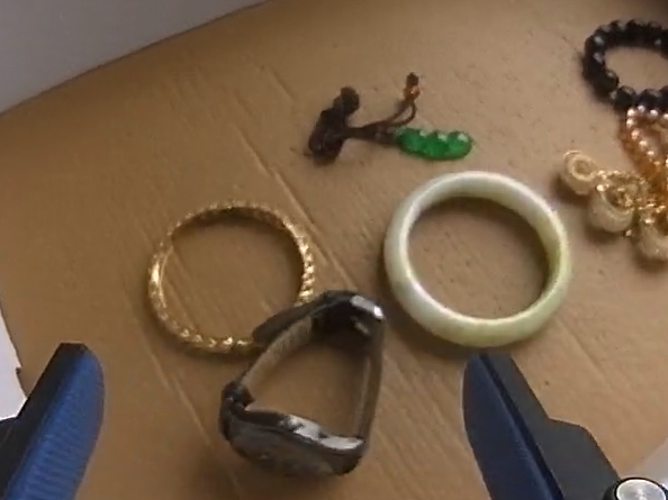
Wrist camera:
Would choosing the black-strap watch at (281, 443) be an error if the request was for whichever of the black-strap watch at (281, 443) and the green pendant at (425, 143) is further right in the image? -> yes
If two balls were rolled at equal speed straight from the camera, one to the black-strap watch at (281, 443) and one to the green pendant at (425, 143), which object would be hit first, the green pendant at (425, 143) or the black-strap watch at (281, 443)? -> the black-strap watch
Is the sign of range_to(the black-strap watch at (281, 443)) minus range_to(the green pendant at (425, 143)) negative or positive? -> negative
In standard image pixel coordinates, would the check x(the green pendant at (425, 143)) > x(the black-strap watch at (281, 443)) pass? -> yes
